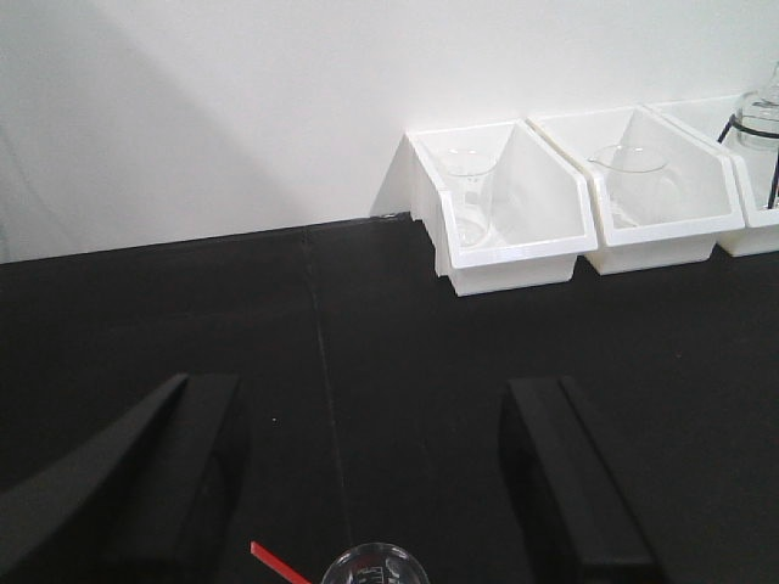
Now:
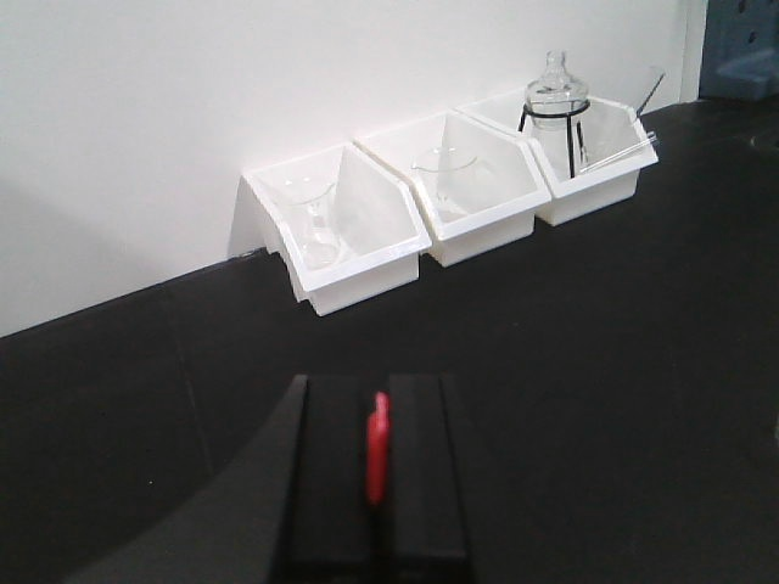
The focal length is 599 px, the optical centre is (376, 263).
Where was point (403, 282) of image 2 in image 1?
[552, 281]
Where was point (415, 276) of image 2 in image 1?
[566, 278]
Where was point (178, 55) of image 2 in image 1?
[374, 0]
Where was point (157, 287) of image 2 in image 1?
[299, 230]
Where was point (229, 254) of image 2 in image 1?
[371, 212]
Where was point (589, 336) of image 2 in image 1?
[765, 390]
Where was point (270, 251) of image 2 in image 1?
[414, 217]
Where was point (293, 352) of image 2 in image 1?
[427, 326]
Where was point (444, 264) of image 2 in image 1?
[601, 272]
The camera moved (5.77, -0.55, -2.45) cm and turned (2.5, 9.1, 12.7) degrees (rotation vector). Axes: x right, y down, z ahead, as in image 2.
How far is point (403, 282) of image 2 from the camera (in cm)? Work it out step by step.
In image 1: (552, 281)
Lens distortion: small
Corrected for the turn = (552, 281) rotated by (-2.5, -9.1, -12.7) degrees = (456, 278)
Disparity in x = 456 - 403 = 53 px
Pixels from centre = 456 - 376 = 80 px
Depth = (focal length * move right - pixels from centre * move ahead) / disparity = (599 * 5.77 - 80 * (-2.45)) / 53 = (3456.23 - (-196)) / 53 = 3652.23 / 53 = 68.9 cm
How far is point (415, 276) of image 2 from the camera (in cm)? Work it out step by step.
In image 1: (566, 278)
Lens distortion: small
Corrected for the turn = (566, 278) rotated by (-2.5, -9.1, -12.7) degrees = (468, 273)
Disparity in x = 468 - 415 = 53 px
Pixels from centre = 468 - 376 = 92 px
Depth = (focal length * move right - pixels from centre * move ahead) / disparity = (599 * 5.77 - 92 * (-2.45)) / 53 = (3456.23 - (-225.4)) / 53 = 3681.63 / 53 = 69.5 cm
